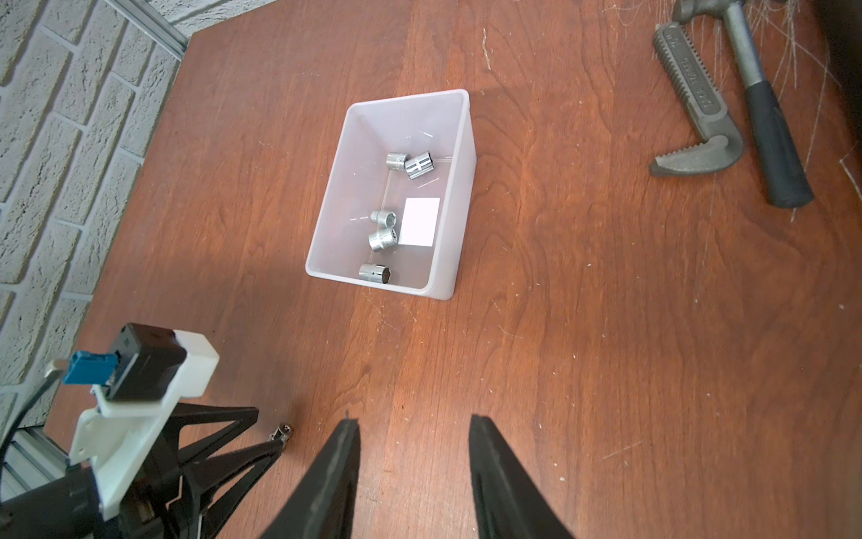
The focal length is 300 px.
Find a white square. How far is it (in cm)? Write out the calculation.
Location: (420, 208)
Endpoints: (415, 245), (422, 198)
Span in the image = √((422 - 415)² + (245 - 198)²) = 48 px
Actual span ≈ 4.5 cm
Distance = focal length · actual span / span in the image = 300 · 4.5 / 48 = 28.1 cm
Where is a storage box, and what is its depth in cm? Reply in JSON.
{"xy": [414, 124], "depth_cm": 26.7}
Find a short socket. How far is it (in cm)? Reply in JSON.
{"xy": [384, 238], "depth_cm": 28.5}
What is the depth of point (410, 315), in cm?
27.3
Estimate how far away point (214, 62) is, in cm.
56.6
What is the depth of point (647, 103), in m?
0.238
